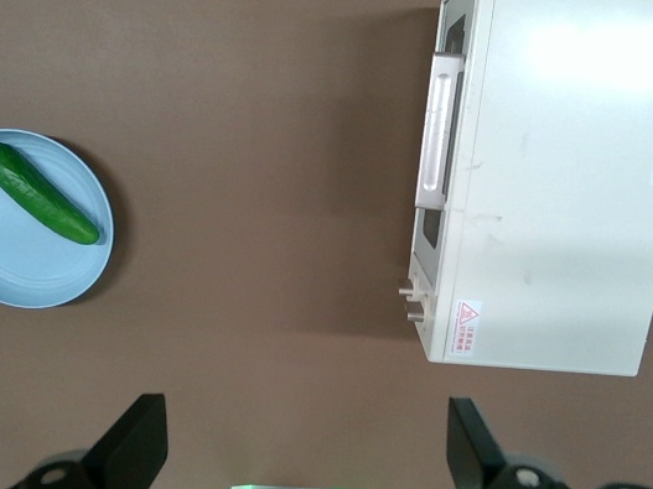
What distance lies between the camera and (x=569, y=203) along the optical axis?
1.314 feet

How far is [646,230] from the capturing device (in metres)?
0.405

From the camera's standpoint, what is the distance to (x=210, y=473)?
2.352ft

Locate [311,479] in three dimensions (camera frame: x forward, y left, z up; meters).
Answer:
(0.719, 0.022, -0.352)

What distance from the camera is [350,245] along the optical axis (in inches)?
24.65

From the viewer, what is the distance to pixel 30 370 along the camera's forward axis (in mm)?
676

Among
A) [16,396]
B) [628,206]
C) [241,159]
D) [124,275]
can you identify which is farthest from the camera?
[16,396]

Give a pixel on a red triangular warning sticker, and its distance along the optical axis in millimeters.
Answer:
(467, 313), 428 millimeters

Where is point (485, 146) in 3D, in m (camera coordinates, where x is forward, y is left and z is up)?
(0.391, -0.132, 0.082)

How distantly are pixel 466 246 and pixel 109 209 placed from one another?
1.411 ft

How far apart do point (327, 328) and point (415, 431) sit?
20.8 centimetres

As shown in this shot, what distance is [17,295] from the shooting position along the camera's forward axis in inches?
24.88

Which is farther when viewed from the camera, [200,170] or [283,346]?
[283,346]

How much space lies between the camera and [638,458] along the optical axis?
0.702m

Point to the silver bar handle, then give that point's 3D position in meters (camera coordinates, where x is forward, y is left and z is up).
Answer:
(440,133), at (0.405, -0.098, 0.096)

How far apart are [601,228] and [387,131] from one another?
277 millimetres

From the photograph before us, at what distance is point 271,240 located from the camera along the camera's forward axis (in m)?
0.626

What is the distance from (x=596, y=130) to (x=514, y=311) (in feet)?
0.558

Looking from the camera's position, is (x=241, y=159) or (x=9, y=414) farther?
(x=9, y=414)
